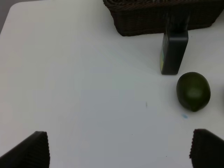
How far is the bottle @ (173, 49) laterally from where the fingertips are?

right: 10.6 centimeters

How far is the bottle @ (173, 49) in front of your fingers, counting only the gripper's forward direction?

27.3 centimeters

